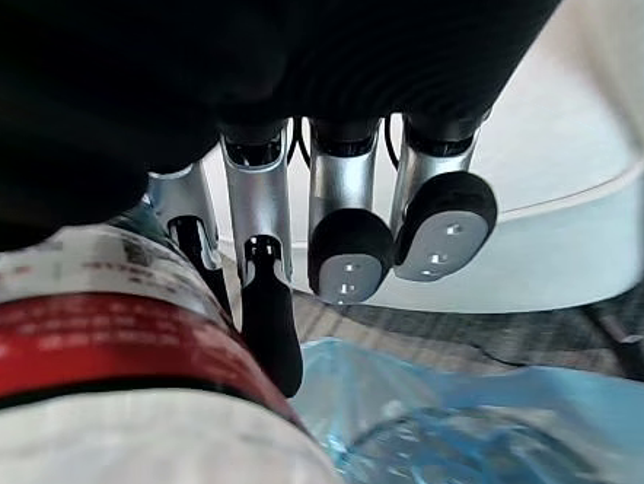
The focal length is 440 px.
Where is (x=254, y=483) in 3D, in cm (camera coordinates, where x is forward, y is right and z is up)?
(6.4, -1.0, -3.6)

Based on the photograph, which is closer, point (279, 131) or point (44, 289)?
point (44, 289)

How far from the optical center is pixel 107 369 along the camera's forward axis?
6.6 centimetres

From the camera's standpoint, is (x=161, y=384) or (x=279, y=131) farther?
(x=279, y=131)

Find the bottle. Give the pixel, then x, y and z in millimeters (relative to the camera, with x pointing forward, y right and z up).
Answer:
(73, 388), at (62, -37, -22)

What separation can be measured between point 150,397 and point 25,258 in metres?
0.038

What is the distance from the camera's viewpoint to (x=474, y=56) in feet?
0.208

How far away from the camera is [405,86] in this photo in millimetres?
69

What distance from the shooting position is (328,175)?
0.386ft

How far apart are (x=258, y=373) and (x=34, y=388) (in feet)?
0.121

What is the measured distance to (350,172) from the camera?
117mm

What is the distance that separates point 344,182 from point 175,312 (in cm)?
5.8

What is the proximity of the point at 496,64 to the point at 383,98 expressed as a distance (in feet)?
0.054

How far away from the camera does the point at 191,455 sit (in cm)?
6.2

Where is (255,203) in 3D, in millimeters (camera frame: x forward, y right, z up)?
(118, -18, 10)

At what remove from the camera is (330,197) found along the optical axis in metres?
0.121

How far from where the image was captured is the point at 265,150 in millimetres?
108

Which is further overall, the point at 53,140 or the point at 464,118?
the point at 464,118
